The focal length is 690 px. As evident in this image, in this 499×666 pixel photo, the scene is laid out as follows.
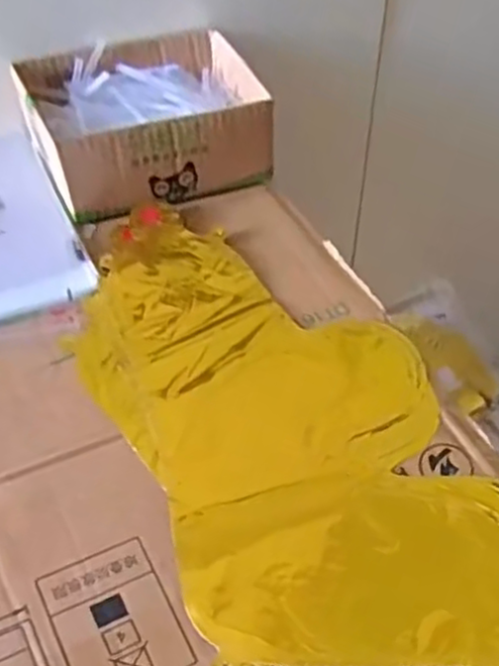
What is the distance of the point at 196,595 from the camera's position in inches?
15.32

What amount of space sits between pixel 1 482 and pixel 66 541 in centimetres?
6.5

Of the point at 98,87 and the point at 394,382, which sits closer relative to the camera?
the point at 394,382

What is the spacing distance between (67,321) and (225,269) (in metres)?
0.128

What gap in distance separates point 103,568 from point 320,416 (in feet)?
0.573

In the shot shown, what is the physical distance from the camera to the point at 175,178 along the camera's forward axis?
637 millimetres

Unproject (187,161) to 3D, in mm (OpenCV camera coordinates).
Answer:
(-48, -134, 634)

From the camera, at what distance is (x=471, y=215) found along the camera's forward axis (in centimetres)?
120.2

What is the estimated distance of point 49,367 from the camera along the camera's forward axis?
51.9 centimetres

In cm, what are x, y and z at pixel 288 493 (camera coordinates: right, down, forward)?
(2.5, 10.1, 43.0)

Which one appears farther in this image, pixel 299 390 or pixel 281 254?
pixel 281 254

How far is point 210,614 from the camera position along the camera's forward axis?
380mm

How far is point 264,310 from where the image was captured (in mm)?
550

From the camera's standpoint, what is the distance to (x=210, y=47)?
71.6 centimetres

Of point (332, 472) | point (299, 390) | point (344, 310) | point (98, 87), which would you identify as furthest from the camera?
point (98, 87)

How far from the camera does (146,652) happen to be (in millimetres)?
370

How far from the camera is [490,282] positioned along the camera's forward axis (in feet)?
4.119

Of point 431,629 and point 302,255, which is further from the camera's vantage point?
point 302,255

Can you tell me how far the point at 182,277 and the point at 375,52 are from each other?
0.367m

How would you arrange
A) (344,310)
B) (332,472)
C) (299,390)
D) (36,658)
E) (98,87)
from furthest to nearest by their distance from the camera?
(98,87) > (344,310) > (299,390) > (332,472) > (36,658)

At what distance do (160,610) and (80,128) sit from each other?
39.4cm

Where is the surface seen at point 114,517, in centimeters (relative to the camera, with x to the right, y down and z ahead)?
(-8.4, 11.6, 42.8)

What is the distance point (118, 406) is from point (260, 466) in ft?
0.364
